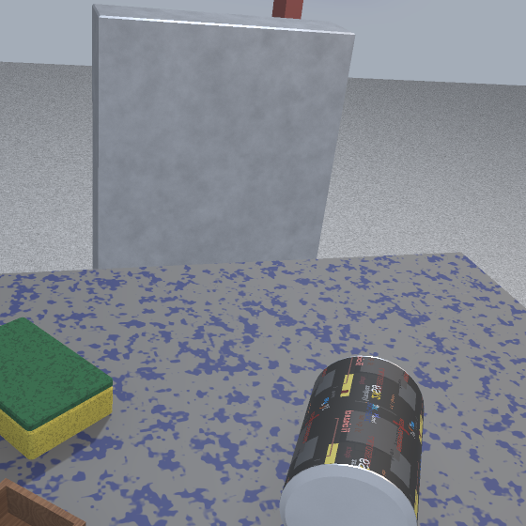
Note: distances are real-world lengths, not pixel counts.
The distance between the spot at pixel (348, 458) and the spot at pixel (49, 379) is 209 millimeters.
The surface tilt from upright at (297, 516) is 0 degrees.
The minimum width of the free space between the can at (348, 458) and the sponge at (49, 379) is 130 millimeters.
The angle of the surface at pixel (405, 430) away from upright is 52 degrees.
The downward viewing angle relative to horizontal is 28 degrees.
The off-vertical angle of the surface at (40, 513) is 0 degrees.
